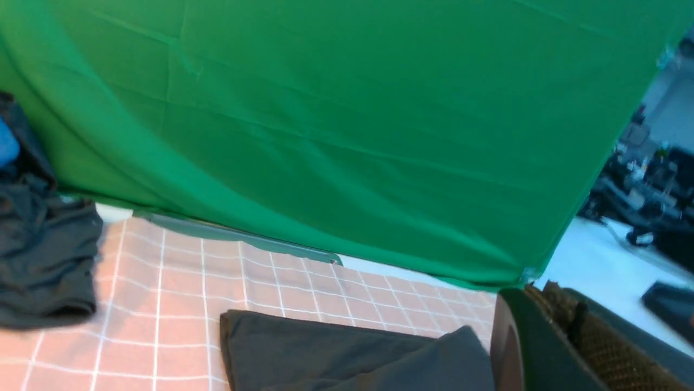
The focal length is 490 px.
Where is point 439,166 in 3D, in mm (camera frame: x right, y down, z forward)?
(138, -52, 744)

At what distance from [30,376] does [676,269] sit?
183.8 centimetres

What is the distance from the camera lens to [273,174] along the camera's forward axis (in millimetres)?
675

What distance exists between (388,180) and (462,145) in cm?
12.4

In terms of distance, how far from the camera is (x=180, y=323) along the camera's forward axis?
0.495 metres

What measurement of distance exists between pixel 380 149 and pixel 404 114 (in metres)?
0.059

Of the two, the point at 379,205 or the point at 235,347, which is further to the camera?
the point at 379,205

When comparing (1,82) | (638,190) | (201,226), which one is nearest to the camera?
(1,82)

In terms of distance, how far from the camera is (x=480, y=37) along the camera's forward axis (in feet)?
2.170

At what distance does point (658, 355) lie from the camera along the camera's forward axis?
87 millimetres

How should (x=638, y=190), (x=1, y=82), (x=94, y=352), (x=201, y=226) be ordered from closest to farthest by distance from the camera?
1. (x=94, y=352)
2. (x=1, y=82)
3. (x=201, y=226)
4. (x=638, y=190)

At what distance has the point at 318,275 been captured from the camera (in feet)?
2.222

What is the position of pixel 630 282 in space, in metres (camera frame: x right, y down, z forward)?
(0.730, 0.211, 1.279)

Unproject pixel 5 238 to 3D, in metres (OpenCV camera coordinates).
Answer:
(-0.324, 0.035, 0.463)

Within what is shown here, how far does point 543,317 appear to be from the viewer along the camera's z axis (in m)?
0.099

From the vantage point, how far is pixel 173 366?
44.7 centimetres

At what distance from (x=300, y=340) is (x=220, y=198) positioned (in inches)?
9.27

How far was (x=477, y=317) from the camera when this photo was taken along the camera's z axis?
0.761 meters

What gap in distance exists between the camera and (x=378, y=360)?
1.849 ft

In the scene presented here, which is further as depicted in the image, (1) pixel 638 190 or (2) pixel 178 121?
(1) pixel 638 190

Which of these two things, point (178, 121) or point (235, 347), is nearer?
point (235, 347)

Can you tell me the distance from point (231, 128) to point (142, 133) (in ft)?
0.350
